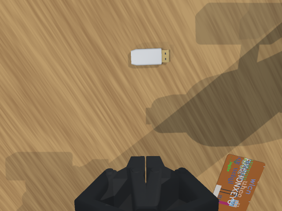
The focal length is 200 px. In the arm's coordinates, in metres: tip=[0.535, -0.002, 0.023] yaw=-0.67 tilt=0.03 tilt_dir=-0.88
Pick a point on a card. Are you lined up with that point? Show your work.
Card: at (237, 183)
Going straight down, the gripper lands at: (142, 122)
Error right in the image ≈ 0.129 m
Error up in the image ≈ -0.089 m
Image right, in the arm's axes = (cos(yaw), sin(yaw)) = (cos(-0.67), sin(-0.67)) = (0.784, -0.621)
Image up, in the arm's axes = (-sin(yaw), cos(yaw)) = (0.621, 0.784)
Move = error right × image right + error up × image up = 0.129 × (0.784, -0.621) + (-0.089) × (0.621, 0.784) = (0.046, -0.150) m
Goal = tip + move = (0.535, -0.002) + (0.046, -0.150) = (0.581, -0.152) m
Distance to move = √(0.046² + (-0.150)²) = 0.157 m
Lined up (within 0.02 m)? 0.157 ≥ 0.02, so no
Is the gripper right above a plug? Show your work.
Plug: at (149, 56)
Going straight down, the gripper lands at: (142, 122)
Error right in the image ≈ 0.010 m
Error up in the image ≈ 0.081 m
Image right, in the arm's axes = (cos(yaw), sin(yaw)) = (cos(-0.67), sin(-0.67)) = (0.784, -0.621)
Image up, in the arm's axes = (-sin(yaw), cos(yaw)) = (0.621, 0.784)
Move = error right × image right + error up × image up = 0.010 × (0.784, -0.621) + 0.081 × (0.621, 0.784) = (0.058, 0.057) m
Goal = tip + move = (0.535, -0.002) + (0.058, 0.057) = (0.593, 0.055) m
Distance to move = √(0.058² + 0.057²) = 0.081 m
Lined up (within 0.02 m)? 0.081 ≥ 0.02, so no
